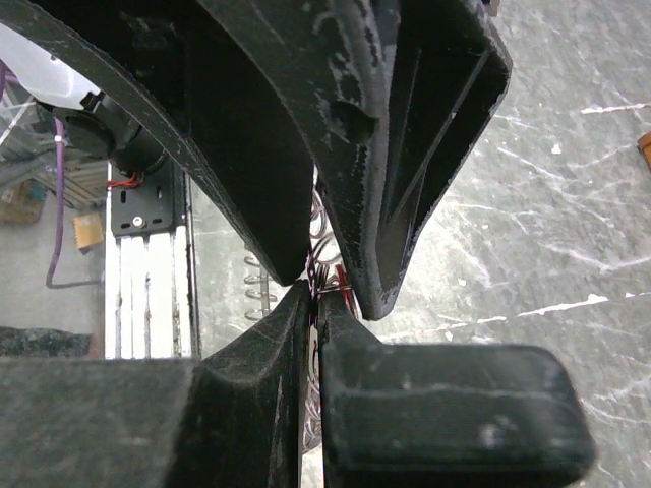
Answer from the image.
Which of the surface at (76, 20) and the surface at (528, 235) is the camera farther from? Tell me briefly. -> The surface at (528, 235) is the more distant one.
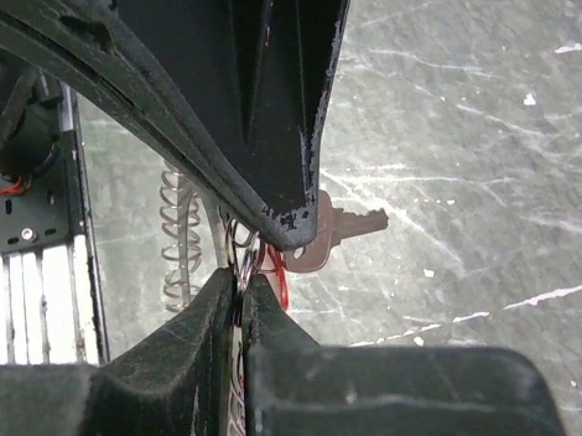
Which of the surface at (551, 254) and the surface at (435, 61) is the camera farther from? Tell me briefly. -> The surface at (435, 61) is the more distant one.
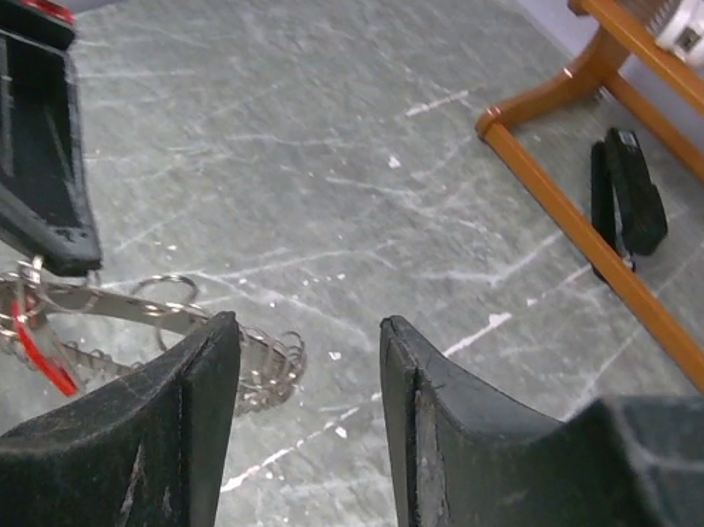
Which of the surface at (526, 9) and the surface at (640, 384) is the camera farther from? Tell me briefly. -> The surface at (526, 9) is the more distant one.
